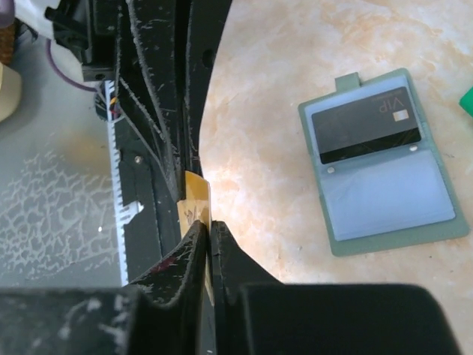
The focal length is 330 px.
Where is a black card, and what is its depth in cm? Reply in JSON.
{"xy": [366, 124], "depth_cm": 29.6}
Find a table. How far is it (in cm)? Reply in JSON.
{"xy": [261, 150], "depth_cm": 35.4}
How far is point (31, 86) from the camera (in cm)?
61.2
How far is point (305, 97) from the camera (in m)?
0.344
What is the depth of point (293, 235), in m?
0.315
